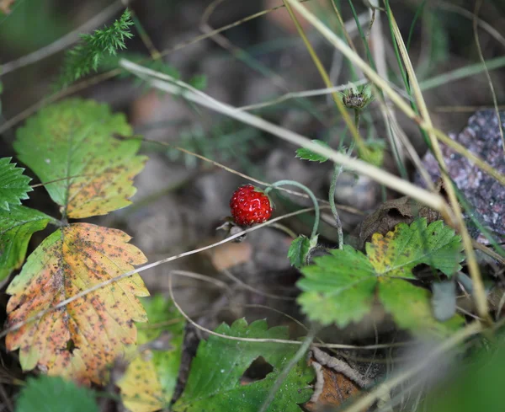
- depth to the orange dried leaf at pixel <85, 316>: 18.4 cm
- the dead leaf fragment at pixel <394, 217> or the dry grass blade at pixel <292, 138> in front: The dry grass blade
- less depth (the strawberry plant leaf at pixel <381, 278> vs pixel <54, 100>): The strawberry plant leaf at pixel <381, 278>
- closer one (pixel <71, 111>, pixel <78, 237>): Pixel <78, 237>
